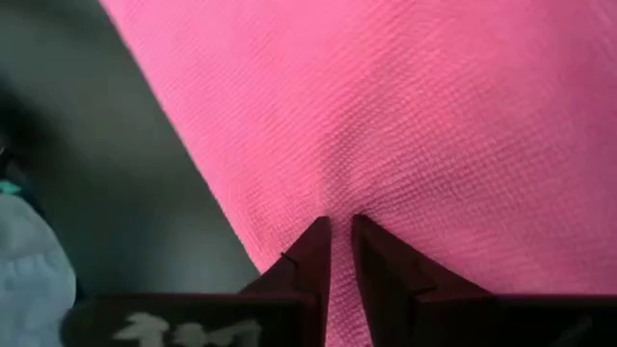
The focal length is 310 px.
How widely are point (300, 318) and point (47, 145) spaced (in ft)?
0.81

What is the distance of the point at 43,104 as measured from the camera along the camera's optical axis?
0.20 metres

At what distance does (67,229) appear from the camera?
224 mm

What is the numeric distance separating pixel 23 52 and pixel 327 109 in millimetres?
210

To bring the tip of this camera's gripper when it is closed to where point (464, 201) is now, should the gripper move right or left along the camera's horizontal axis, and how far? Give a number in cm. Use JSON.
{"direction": "right", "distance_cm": 3.5}

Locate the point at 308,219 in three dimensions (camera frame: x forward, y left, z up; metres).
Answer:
(0.114, 0.001, -0.016)

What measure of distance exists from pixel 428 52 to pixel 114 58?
0.15 metres

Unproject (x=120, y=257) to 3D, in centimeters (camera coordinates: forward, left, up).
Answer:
(19.5, 12.0, -5.2)

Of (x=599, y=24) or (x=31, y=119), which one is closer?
(x=599, y=24)

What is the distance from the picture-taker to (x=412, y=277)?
0.06 m

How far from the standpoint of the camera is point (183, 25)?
0.406ft

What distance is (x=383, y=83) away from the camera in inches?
3.67

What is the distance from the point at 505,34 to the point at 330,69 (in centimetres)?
4.8

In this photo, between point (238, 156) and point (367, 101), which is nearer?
point (367, 101)

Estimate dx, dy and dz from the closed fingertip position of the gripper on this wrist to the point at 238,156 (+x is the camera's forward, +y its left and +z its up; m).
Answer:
(0.017, 0.040, 0.026)

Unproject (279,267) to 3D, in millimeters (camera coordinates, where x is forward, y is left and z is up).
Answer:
(68, 7, -20)

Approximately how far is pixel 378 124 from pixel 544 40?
0.148ft

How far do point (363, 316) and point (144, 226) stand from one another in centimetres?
13.2

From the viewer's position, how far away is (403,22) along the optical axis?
0.287 ft

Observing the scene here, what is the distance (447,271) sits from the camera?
67 mm

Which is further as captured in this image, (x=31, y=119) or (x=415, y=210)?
(x=31, y=119)

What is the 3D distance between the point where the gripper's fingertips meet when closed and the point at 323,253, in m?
0.03

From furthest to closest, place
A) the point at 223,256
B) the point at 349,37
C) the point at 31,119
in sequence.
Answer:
the point at 31,119, the point at 223,256, the point at 349,37

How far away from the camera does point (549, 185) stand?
0.08 metres

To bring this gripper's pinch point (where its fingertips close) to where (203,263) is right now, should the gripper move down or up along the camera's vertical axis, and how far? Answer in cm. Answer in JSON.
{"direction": "down", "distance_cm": 2.6}

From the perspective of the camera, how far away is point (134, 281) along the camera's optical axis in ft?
0.64

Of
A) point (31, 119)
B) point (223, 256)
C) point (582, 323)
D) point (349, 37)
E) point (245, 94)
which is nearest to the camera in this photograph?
point (582, 323)
